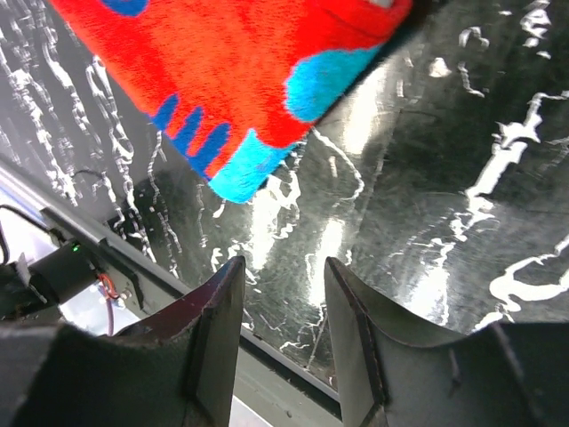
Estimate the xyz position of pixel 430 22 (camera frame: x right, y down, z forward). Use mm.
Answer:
(50, -68, 120)

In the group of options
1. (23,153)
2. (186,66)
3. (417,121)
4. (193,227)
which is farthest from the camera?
(23,153)

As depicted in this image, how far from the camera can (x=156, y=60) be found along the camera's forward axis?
182 millimetres

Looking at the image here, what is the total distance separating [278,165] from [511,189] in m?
0.112

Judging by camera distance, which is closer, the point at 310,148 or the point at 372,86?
the point at 372,86

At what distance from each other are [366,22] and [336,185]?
0.267 feet

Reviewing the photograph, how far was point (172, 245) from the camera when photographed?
32.3 centimetres

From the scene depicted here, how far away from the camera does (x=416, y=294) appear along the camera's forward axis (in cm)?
18.6

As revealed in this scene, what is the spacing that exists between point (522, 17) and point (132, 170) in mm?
277

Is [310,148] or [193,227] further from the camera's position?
[193,227]

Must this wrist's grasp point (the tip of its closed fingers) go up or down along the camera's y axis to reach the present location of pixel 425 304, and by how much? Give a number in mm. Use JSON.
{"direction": "down", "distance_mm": 28}

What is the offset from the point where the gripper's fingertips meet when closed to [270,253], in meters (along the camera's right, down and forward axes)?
(-0.010, 0.005, 0.093)

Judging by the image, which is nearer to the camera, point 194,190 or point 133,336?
point 133,336

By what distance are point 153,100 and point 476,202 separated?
0.172 m

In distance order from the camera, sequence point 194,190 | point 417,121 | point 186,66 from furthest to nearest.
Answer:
point 194,190
point 186,66
point 417,121

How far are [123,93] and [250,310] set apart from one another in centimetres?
19.7

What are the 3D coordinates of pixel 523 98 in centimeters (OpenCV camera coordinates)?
(7.9, -4.0, 11.6)

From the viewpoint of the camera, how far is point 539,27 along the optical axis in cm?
10.5

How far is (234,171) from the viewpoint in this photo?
18.9cm

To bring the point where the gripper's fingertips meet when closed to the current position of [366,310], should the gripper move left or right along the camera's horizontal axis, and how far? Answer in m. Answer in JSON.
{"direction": "right", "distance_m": 0.021}

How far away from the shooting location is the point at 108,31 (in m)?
0.188

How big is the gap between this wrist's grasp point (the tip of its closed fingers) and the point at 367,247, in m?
0.060

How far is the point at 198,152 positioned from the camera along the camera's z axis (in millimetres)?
193

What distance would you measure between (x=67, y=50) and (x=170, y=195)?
0.130 metres

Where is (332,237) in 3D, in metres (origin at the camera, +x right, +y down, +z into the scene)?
(0.026, 0.011, 0.200)

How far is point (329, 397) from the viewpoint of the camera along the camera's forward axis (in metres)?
0.311

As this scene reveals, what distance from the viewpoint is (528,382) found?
0.030m
